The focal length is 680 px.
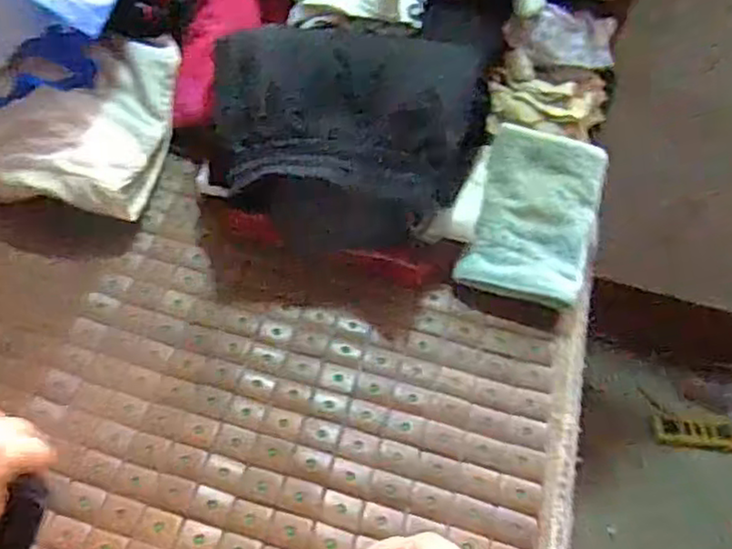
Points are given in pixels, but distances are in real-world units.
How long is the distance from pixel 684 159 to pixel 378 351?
0.977 meters

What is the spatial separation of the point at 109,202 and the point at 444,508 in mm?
454

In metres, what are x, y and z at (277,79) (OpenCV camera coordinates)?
(-0.097, -0.206, 0.721)

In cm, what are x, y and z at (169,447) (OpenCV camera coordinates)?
(-18.9, 16.5, 63.2)

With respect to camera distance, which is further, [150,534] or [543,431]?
[543,431]

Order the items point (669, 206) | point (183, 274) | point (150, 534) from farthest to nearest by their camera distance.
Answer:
1. point (669, 206)
2. point (183, 274)
3. point (150, 534)

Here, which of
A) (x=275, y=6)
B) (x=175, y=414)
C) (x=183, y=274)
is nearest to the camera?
(x=175, y=414)

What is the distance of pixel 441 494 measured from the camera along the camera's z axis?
62.8 centimetres

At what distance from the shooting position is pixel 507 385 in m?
0.705

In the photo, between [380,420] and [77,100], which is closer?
[380,420]

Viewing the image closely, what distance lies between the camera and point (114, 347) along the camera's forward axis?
0.681 metres

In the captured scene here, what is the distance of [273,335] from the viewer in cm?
71.1

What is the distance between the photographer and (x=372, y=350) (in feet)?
2.340

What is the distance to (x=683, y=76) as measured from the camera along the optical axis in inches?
51.92

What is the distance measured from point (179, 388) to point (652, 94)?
112.0 cm

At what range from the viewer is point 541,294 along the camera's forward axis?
2.443ft

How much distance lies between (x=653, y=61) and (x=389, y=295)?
89.1 centimetres

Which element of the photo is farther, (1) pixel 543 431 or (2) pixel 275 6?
(2) pixel 275 6

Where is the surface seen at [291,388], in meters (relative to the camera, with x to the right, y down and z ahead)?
(-0.076, 0.114, 0.678)

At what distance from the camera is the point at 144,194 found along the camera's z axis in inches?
29.62

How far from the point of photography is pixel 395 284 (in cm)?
75.0

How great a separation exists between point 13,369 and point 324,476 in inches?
13.04

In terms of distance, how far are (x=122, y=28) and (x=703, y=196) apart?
1140mm
